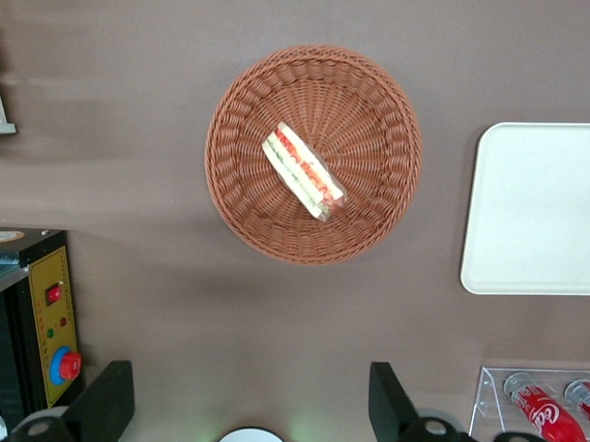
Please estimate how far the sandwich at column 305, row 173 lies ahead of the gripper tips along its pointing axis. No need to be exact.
14 inches
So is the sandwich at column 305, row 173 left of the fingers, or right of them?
right
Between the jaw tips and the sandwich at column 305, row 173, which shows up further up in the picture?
the sandwich at column 305, row 173
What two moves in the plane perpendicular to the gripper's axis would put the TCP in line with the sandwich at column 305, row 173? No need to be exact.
2 inches right / 3 inches up
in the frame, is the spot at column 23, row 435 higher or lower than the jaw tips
lower
